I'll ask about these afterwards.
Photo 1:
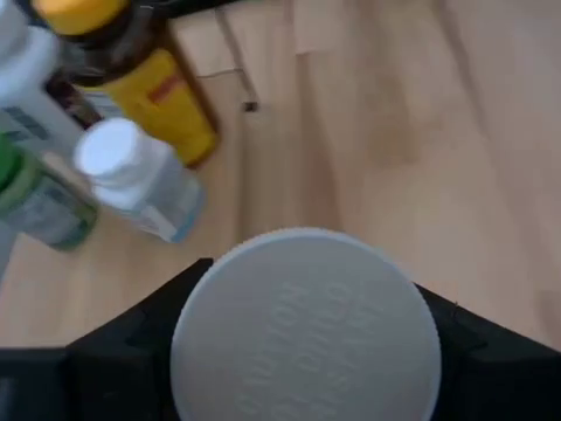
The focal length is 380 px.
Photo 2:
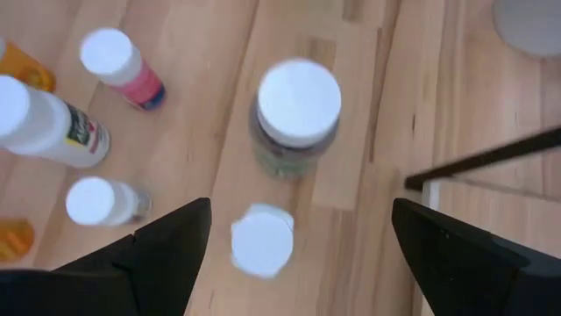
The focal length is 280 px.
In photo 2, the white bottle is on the left.
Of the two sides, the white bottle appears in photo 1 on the left.
